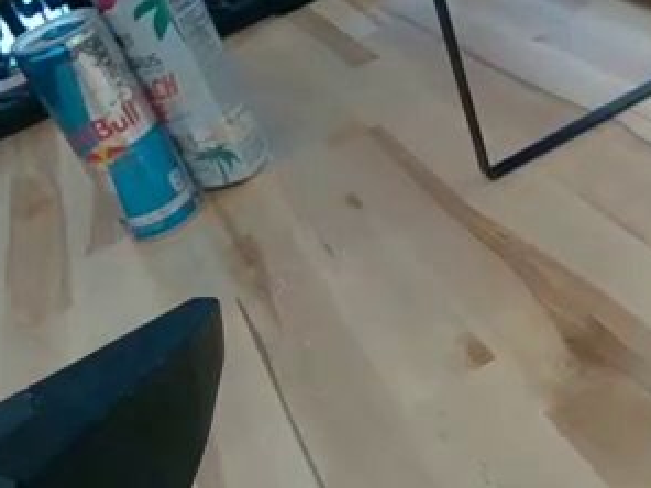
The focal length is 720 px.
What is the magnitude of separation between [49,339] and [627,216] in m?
0.322

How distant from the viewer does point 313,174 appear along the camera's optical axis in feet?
1.511

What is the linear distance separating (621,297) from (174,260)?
26.0cm

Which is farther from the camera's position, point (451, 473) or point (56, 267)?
point (56, 267)

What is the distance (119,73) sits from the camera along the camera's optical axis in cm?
42.8

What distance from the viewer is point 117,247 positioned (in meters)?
0.474

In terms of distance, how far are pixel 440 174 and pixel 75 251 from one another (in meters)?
0.248

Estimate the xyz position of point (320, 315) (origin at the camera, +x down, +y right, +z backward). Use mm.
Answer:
(35, -2, -356)

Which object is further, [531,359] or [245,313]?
[245,313]

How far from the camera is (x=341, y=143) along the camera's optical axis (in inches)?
18.82

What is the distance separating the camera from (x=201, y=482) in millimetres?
304

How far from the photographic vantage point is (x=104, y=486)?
0.071 meters

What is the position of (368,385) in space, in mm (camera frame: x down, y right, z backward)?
(61, 19, -311)

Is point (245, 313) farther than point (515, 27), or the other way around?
point (515, 27)

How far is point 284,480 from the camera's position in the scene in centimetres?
28.9

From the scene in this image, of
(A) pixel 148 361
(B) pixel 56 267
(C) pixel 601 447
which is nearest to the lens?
(A) pixel 148 361

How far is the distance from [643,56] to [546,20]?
0.102m

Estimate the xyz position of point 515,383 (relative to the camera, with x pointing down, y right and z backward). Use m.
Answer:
(0.056, 0.077, -0.284)

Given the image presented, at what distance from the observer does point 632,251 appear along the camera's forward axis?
0.314m

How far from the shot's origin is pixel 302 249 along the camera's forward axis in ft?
1.318

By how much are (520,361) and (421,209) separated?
12.5cm

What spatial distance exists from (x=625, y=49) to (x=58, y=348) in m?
0.391

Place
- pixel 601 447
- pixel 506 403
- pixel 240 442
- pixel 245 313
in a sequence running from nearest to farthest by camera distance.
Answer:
pixel 601 447 → pixel 506 403 → pixel 240 442 → pixel 245 313
